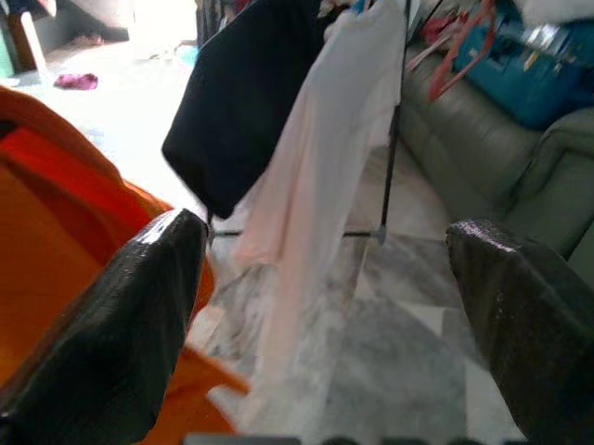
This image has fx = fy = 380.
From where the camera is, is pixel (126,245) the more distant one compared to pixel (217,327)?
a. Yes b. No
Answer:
b.
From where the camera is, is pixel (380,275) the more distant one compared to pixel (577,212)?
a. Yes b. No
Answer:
a.
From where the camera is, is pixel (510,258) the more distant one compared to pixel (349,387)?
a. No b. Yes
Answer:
a.
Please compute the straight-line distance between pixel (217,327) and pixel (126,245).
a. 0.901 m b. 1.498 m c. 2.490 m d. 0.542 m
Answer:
a.
